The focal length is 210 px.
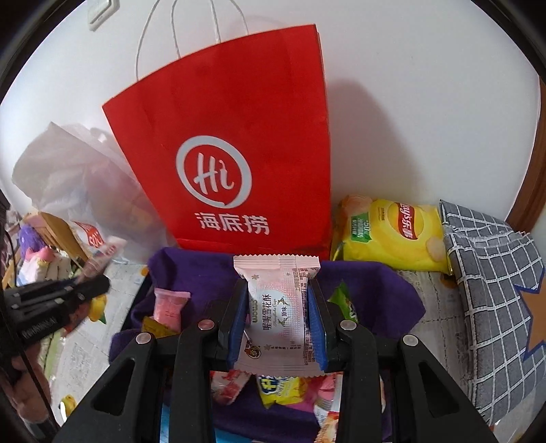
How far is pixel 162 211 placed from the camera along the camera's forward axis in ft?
0.828

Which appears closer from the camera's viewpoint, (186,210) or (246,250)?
(186,210)

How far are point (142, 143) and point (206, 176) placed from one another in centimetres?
8.4

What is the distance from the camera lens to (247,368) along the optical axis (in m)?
0.099

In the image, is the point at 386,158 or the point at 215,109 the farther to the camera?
the point at 386,158

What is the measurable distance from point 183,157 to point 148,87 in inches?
3.23

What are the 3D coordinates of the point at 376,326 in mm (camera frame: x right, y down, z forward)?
(108, 103, 194)

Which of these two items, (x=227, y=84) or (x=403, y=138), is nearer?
(x=227, y=84)

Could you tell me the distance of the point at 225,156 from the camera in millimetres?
174

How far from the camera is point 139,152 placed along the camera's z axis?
182 millimetres

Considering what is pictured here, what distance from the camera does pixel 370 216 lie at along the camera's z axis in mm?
263

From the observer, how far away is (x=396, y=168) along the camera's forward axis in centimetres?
27.4

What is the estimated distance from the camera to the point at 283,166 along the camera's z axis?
170mm

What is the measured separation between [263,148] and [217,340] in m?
0.142

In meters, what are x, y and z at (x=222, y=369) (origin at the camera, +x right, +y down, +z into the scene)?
(-0.021, 0.053, 0.066)

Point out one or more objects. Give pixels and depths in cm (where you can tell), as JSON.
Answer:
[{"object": "grey checked cloth bag", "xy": [494, 290]}, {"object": "pale pink nougat packet", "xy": [278, 306], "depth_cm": 10.4}, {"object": "white Miniso plastic bag", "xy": [68, 177]}, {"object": "purple cloth", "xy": [198, 272], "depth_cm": 29.5}]

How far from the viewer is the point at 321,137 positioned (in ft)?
0.467

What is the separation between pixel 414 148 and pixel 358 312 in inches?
9.56
